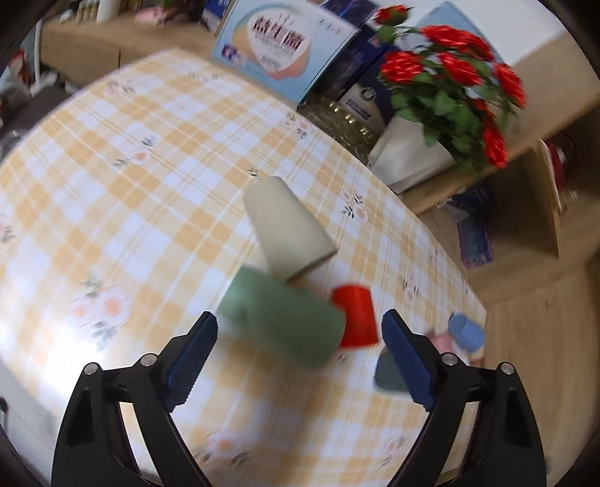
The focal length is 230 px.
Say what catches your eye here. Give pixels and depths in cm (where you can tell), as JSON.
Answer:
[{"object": "blue box", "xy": [285, 49]}, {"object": "beige cup", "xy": [289, 229], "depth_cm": 21.8}, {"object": "blue cup", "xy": [467, 332], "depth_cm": 38.7}, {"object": "green cup", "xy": [281, 322], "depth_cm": 18.3}]

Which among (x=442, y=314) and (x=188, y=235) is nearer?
(x=188, y=235)

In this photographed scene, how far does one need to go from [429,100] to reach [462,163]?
12.1 cm

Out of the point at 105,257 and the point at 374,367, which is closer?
the point at 105,257

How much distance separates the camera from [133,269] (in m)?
0.182

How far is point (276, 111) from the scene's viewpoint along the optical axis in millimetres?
377

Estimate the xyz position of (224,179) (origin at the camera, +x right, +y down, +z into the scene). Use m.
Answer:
(-0.094, -0.087, 0.270)

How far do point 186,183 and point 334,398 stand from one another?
1.033 ft

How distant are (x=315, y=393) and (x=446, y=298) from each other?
1.345ft

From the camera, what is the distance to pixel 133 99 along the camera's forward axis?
231mm

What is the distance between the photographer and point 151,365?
62 mm

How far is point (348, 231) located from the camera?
0.353 m

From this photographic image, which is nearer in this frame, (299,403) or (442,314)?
(299,403)

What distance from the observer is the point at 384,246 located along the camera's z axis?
0.388m

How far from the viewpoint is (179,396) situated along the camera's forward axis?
6.2 cm

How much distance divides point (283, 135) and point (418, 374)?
38.3 cm

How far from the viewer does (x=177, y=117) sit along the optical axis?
0.263 m

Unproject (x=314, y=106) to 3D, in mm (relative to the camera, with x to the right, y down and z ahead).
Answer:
(38, -356, 499)
